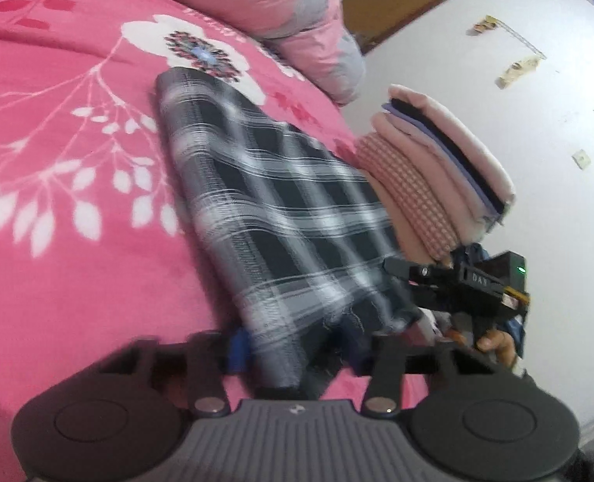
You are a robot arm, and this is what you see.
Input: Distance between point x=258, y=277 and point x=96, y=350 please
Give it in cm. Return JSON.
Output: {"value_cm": 8.4}
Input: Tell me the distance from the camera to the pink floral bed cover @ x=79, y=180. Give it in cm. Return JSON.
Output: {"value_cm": 11.9}
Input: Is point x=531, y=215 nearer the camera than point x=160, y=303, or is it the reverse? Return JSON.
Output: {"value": "point x=160, y=303"}
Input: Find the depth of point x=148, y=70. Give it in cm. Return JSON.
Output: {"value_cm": 22.4}
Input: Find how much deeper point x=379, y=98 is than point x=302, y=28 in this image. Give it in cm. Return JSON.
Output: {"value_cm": 102.4}
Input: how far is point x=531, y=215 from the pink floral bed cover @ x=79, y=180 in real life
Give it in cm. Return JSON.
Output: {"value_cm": 154.8}
